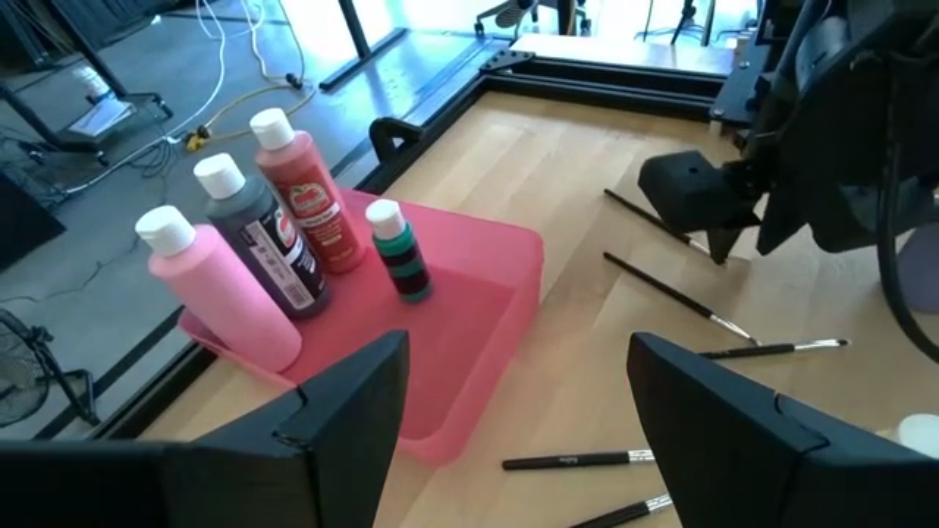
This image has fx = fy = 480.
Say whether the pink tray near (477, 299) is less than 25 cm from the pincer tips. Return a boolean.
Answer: false
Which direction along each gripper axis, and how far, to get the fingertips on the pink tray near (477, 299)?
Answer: left by 0.8 cm, down by 11.6 cm and forward by 29.4 cm
